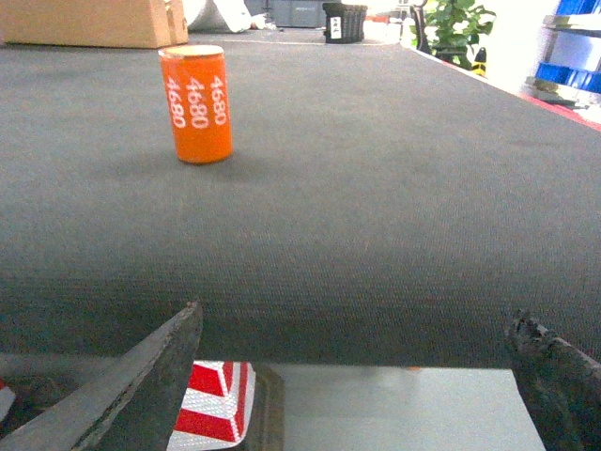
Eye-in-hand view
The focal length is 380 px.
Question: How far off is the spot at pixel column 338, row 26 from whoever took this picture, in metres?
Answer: 1.360 metres

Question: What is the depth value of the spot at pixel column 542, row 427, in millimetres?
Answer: 84 millimetres

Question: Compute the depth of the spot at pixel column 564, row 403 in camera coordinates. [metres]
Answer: 0.079 metres

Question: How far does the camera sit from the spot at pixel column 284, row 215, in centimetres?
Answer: 23.5 centimetres

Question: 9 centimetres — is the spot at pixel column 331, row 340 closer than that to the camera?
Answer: no

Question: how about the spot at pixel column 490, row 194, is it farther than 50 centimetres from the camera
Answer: no

